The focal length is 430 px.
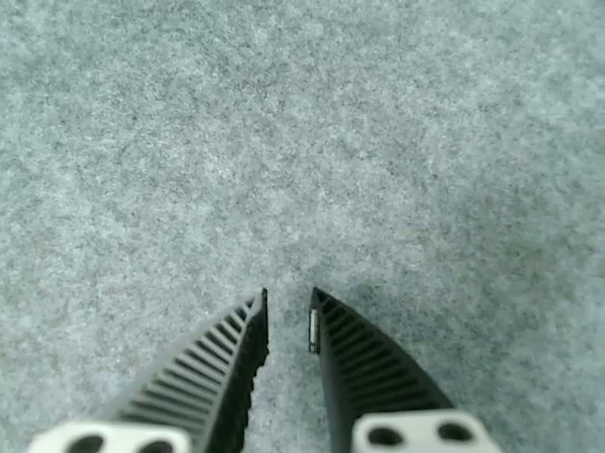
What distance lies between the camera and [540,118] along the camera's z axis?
0.547ft

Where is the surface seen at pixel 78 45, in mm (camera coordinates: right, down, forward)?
(-87, -71, 168)

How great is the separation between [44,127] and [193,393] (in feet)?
0.43

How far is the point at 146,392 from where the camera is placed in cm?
8.5

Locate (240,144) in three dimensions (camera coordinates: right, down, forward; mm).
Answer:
(-23, -32, 164)

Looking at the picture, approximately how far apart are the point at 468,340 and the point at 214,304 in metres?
0.09

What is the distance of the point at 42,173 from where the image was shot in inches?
6.37

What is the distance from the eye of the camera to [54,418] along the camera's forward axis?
0.493ft

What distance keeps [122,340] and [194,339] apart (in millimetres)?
67

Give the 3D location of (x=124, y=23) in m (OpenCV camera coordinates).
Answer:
(-0.070, -0.080, 0.169)

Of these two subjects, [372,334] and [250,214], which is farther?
[250,214]

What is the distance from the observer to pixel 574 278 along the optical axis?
0.522 feet

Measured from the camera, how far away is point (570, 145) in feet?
0.54

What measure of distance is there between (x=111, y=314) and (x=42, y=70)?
0.10 meters

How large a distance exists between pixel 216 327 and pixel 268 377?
5.4 centimetres

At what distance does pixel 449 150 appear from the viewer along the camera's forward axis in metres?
0.16

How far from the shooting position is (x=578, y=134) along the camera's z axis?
16.6 centimetres

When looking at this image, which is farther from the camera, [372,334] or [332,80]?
[332,80]

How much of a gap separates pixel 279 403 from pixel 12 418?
0.09 meters

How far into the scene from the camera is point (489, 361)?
155 millimetres
